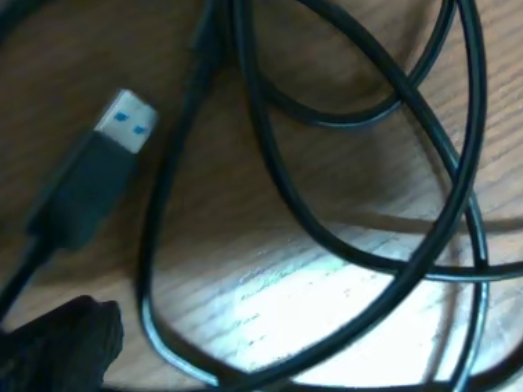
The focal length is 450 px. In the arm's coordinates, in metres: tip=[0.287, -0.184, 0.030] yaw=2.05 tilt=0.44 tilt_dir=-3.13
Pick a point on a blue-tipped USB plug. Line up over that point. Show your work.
Blue-tipped USB plug: at (118, 136)
Where the gripper would land: (296, 271)
Gap right in the image ≈ -0.046 m
Gap up in the image ≈ 0.040 m
Image right, in the arm's axes = (cos(yaw), sin(yaw)) = (cos(2.05), sin(2.05)) = (-0.461, 0.887)
Image up, in the arm's axes = (-sin(yaw), cos(yaw)) = (-0.887, -0.461)
Move = gap right * image right + gap up * image up = -0.046 * (-0.461, 0.887) + 0.040 * (-0.887, -0.461) = (-0.014, -0.059) m
Target = tip + move = (0.287, -0.184) + (-0.014, -0.059) = (0.273, -0.243) m
Distance to move = sqrt((-0.014)^2 + (-0.059)^2) = 0.061 m
Lined up before moving (within 0.02 m)? 0.061 >= 0.02, so no
